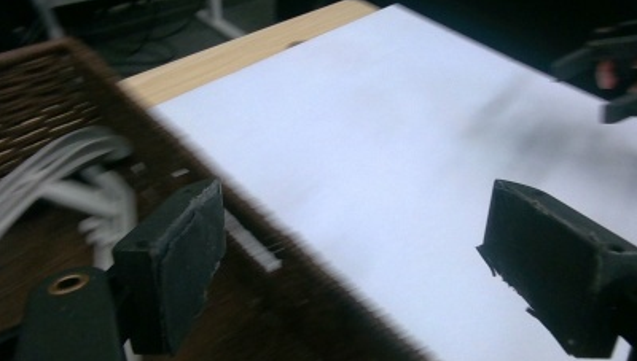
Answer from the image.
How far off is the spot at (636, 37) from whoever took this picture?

337 millimeters.

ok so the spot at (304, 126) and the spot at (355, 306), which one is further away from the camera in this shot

The spot at (304, 126).

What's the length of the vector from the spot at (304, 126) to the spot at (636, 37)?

352 millimeters.

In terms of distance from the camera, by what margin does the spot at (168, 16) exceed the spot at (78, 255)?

1625 millimeters.

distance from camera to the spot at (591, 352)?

68 millimeters.

